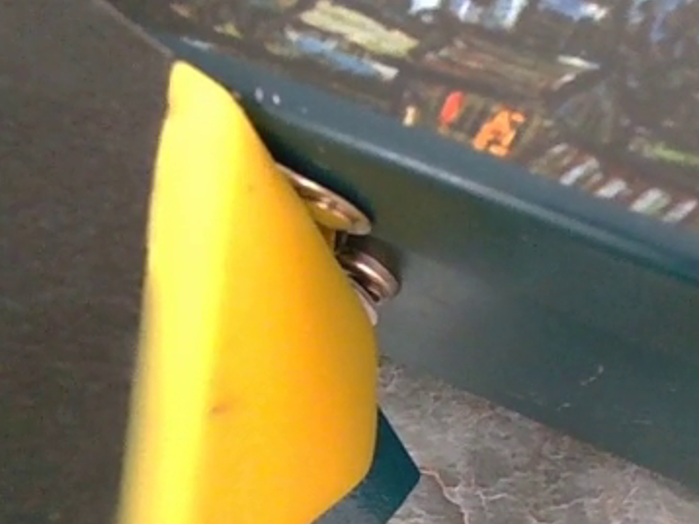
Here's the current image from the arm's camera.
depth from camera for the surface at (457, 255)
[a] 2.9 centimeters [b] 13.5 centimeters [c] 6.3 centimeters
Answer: [c] 6.3 centimeters
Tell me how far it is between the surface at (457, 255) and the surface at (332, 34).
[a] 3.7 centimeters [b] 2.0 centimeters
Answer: [b] 2.0 centimeters
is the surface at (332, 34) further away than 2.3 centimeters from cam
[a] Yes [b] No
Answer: [a] Yes
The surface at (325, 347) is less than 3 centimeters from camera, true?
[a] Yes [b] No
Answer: [b] No
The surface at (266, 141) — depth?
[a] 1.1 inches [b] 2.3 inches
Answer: [b] 2.3 inches
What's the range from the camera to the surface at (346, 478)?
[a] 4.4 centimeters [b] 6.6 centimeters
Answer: [b] 6.6 centimeters
